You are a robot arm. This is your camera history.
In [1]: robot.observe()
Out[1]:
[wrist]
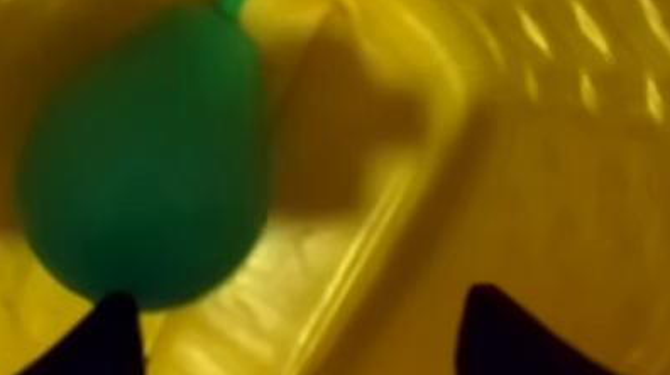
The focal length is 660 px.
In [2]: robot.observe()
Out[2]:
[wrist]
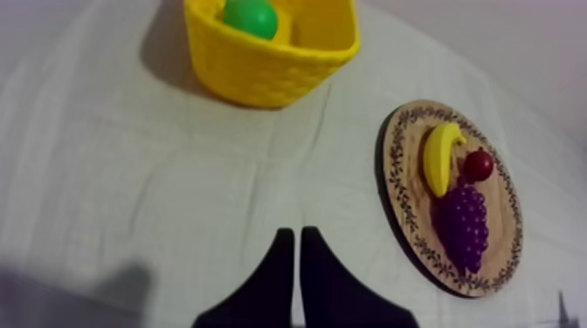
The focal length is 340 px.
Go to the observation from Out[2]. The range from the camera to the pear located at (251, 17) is 38.3 centimetres.
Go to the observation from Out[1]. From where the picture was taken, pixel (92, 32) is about 17.7 centimetres away.
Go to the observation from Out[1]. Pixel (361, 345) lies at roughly 21.3 centimetres from the camera.
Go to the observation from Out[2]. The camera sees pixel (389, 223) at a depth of 40.1 centimetres.
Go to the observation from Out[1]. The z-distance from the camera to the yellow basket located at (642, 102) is 14.4 centimetres.
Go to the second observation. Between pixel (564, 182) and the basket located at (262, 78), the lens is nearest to the basket located at (262, 78).
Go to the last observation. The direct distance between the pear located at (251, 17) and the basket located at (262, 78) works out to 10.9 centimetres.
